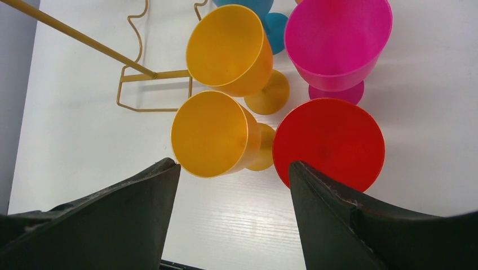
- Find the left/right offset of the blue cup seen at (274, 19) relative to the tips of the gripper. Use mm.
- About 63 mm to the right.
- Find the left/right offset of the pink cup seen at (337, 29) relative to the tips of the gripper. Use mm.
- About 106 mm to the right.
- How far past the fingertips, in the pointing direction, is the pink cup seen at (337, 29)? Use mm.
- About 162 mm, forward only.
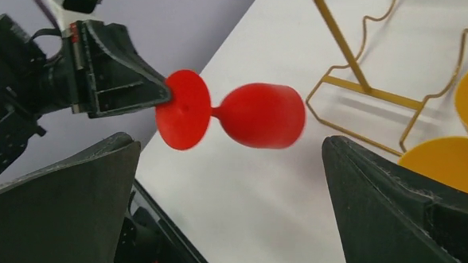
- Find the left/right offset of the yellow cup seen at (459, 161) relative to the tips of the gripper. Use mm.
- About 171 mm to the right.
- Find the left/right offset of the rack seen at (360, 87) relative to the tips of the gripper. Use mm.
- About 174 mm to the right.
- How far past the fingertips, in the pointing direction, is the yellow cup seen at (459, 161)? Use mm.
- About 48 mm, forward only.
